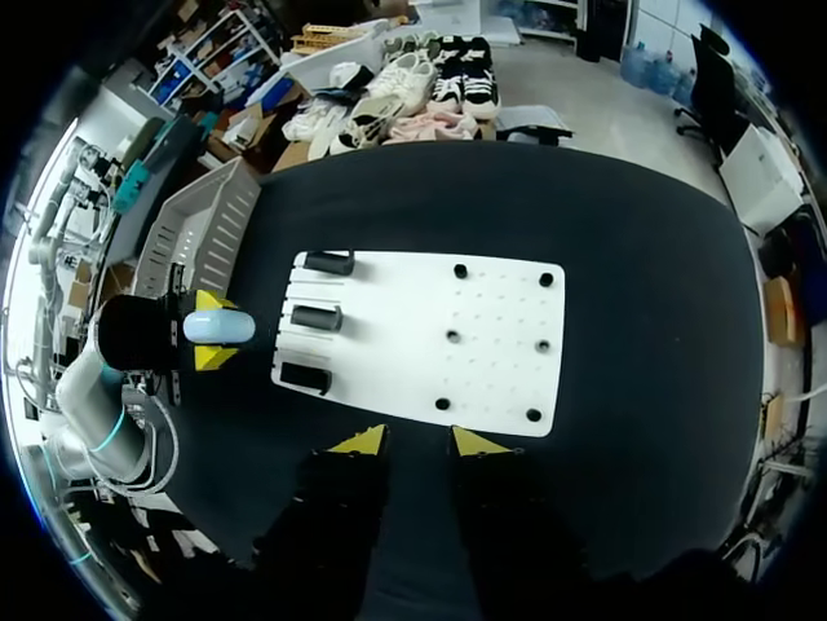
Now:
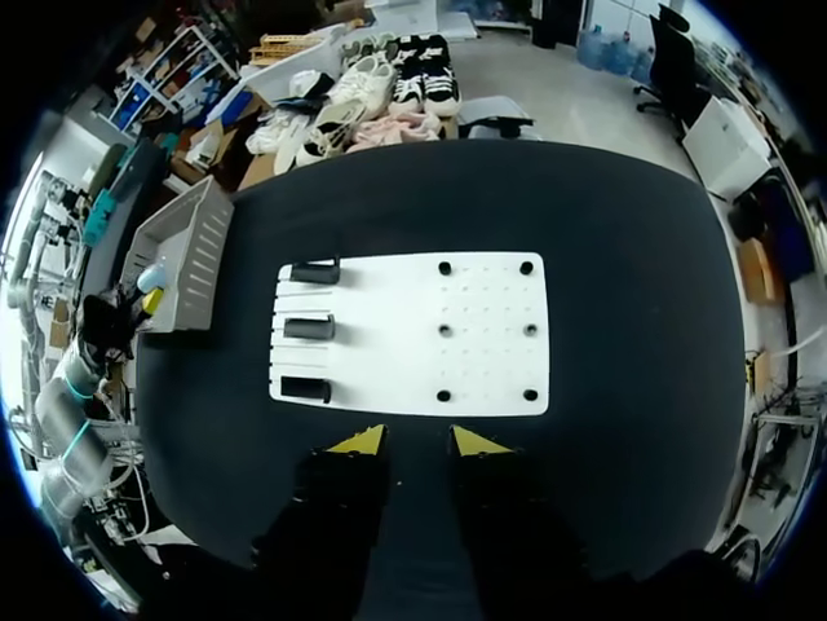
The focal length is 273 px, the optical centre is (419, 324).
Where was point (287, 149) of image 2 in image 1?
[322, 138]
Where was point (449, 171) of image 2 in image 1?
[477, 172]
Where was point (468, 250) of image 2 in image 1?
[488, 255]
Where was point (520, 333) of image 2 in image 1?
[531, 347]
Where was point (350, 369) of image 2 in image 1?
[353, 364]
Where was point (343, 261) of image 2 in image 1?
[358, 254]
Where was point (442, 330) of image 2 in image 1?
[450, 335]
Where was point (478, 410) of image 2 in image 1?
[478, 423]
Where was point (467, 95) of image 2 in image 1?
[506, 100]
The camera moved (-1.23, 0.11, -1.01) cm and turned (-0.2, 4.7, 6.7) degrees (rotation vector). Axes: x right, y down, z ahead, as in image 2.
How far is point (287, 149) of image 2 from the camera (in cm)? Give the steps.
Same point in image 1: (322, 138)
Lens distortion: too large to triangulate
Estimated depth ≈ 63.6 cm
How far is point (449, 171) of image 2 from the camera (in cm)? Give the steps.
Same point in image 1: (477, 172)
Lens distortion: too large to triangulate
Estimated depth ≈ 29.3 cm
